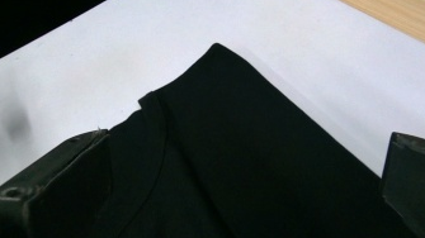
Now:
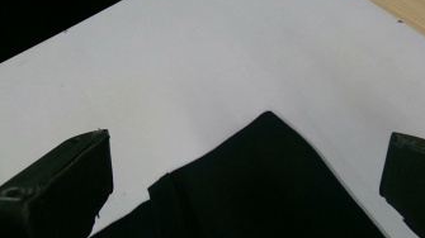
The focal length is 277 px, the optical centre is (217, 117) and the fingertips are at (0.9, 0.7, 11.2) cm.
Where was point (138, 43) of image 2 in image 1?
[127, 21]
